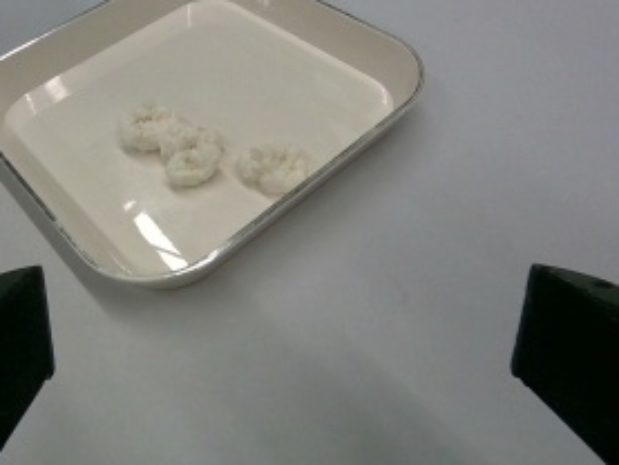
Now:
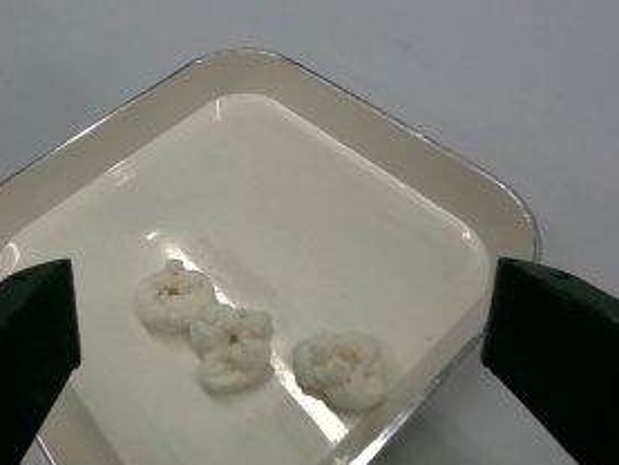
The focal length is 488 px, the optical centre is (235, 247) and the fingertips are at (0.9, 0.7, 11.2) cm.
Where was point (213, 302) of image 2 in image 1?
[177, 122]
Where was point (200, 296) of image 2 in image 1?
[167, 121]
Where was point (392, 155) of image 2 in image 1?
[320, 33]
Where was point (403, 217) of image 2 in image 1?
[328, 77]
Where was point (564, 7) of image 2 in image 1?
out of view
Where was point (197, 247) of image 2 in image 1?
[168, 100]
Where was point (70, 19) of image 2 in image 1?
out of view
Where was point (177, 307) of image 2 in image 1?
[150, 127]
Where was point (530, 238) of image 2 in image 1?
[415, 73]
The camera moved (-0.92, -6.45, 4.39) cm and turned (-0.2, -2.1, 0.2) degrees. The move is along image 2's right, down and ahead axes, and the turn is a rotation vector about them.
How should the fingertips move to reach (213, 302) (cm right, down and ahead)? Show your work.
Same point in image 1: (177, 122)
Lens distortion: small
With the camera's turn undone = (177, 122) rotated by (0.2, 2.1, -0.2) degrees = (195, 121)
Disparity in y = 121 − 302 = -181 px
Pixels from centre = 121 − 247 = -126 px
Depth = (focal length × move down − pixels from centre × move ahead) / disparity = (488 × (-6.45) − (-126) × 4.39) / (-181) = (-3147.6 − (-553.14)) / (-181) = -2594.46 / (-181) = 14.3 cm
Right of the camera = (x − centre x) × depth / focal length = (213 − 235) × 14.3 / 488 = -0.6 cm
Down from the camera = (y − centre y) × depth / focal length = (302 − 247) × 14.3 / 488 = 1.6 cm
From the fingertips = (right, down, depth) − fingertips = (-0.6, 1.6, 14.3) − (0.9, 0.7, 11.2) = (-1.5, 0.9, 3.1) cm
Between the fingers? no
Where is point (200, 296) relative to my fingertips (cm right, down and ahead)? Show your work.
Same point in image 1: (167, 121)
Lens distortion: small
With the camera's turn undone = (167, 121) rotated by (0.2, 2.1, -0.2) degrees = (185, 120)
Disparity in y = 120 − 296 = -176 px
Pixels from centre = 120 − 247 = -127 px
Depth = (focal length × move down − pixels from centre × move ahead) / disparity = (488 × (-6.45) − (-127) × 4.39) / (-176) = (-3147.6 − (-557.53)) / (-176) = -2590.07 / (-176) = 14.7 cm
Right of the camera = (x − centre x) × depth / focal length = (200 − 235) × 14.7 / 488 = -1.1 cm
Down from the camera = (y − centre y) × depth / focal length = (296 − 247) × 14.7 / 488 = 1.5 cm
From the fingertips = (right, down, depth) − fingertips = (-1.1, 1.5, 14.7) − (0.9, 0.7, 11.2) = (-2.0, 0.8, 3.5) cm
Between the fingers? no
